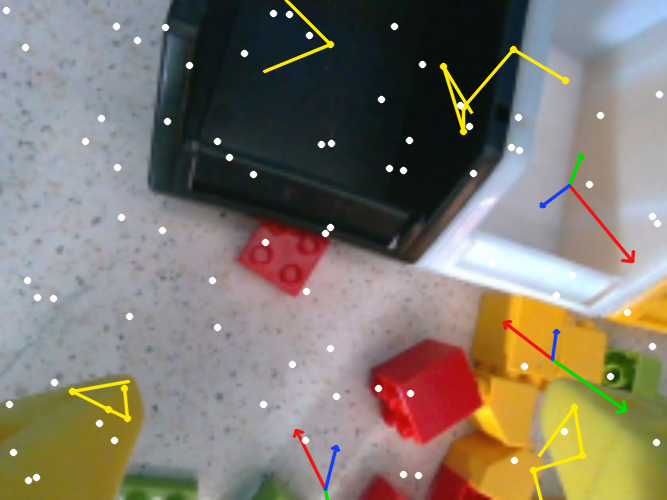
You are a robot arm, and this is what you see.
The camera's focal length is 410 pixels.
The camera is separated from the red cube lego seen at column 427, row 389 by 188 mm.
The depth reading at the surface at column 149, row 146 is 186 mm.
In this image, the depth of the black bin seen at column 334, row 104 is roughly 211 mm.
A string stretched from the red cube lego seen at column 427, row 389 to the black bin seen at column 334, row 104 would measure 149 mm.
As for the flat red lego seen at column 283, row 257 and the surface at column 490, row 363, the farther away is the surface at column 490, row 363.
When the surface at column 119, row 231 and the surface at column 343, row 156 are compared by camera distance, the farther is the surface at column 343, row 156.
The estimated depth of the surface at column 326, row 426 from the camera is 204 mm.
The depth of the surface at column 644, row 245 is 201 mm.
